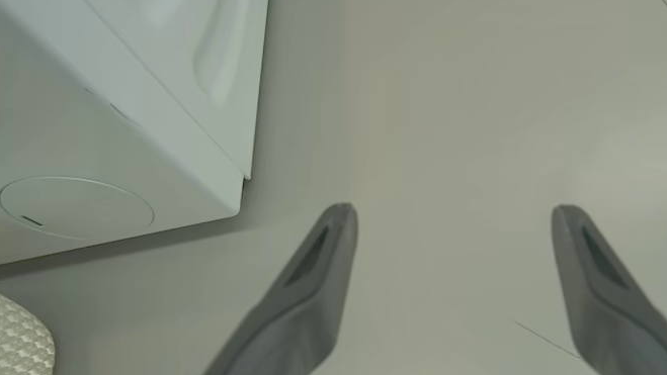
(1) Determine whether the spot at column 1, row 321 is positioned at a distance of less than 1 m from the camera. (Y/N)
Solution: Y
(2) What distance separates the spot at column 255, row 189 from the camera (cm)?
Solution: About 56 cm.
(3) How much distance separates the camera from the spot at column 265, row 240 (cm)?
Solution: Roughly 51 cm.
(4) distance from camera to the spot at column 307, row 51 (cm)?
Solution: Roughly 68 cm.
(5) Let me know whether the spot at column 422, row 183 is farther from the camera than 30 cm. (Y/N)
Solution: Y
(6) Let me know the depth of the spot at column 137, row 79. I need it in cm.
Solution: The camera is 40 cm from the spot at column 137, row 79.
